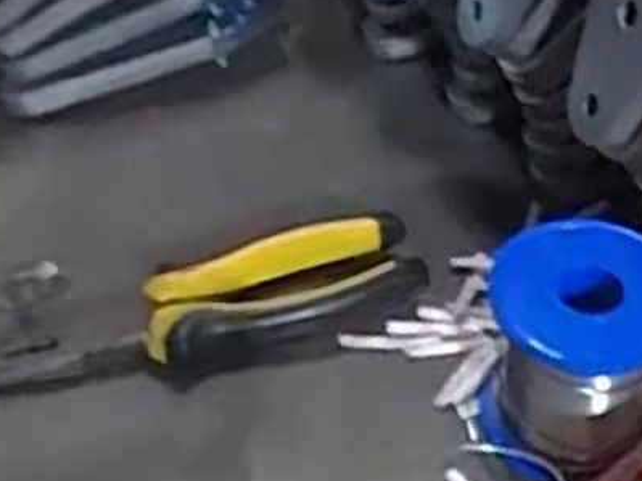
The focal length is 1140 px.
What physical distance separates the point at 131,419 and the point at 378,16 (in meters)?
0.26

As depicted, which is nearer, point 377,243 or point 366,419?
point 366,419

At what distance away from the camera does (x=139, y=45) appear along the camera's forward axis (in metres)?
0.53

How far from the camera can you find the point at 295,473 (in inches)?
15.25

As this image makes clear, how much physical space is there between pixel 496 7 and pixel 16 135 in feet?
0.78

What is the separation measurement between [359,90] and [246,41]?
0.06m

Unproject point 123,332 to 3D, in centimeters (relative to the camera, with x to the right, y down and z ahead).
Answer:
(-7.0, 3.3, 41.9)

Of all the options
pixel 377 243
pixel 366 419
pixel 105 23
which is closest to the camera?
pixel 366 419

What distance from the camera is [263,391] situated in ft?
1.34

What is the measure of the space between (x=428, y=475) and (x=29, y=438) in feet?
0.45

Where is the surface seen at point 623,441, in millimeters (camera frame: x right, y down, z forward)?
(105, 70, 390)

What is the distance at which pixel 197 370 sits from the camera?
16.43 inches

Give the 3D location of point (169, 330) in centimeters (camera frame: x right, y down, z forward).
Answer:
(-5.3, 3.2, 41.3)

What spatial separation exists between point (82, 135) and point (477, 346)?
0.21 metres

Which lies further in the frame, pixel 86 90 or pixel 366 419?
pixel 86 90

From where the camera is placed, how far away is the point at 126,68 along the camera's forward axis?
53.2cm

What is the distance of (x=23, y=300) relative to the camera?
0.45 m

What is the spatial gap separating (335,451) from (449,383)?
4.8cm

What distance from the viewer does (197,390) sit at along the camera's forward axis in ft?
1.35

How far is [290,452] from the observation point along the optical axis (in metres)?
0.39

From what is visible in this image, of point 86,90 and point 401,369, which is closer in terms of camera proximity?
point 401,369

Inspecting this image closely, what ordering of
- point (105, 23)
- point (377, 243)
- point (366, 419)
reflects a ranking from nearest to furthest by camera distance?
1. point (366, 419)
2. point (377, 243)
3. point (105, 23)

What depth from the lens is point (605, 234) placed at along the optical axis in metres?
0.37
